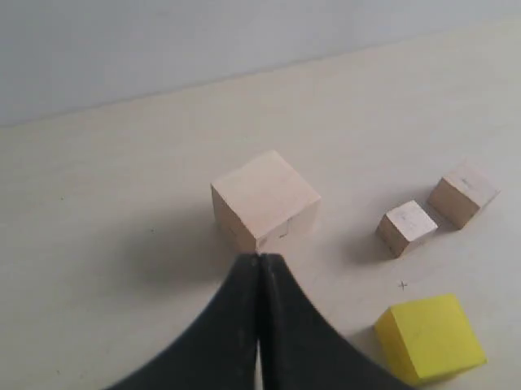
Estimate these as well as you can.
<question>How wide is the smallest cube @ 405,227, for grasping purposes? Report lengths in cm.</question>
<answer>5.2</answer>
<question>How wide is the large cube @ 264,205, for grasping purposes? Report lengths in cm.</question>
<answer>10.5</answer>
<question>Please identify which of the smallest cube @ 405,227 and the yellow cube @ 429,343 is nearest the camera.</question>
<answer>yellow cube</answer>
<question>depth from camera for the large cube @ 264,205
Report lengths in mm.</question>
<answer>388</answer>
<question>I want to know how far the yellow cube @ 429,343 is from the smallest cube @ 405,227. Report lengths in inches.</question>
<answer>4.9</answer>
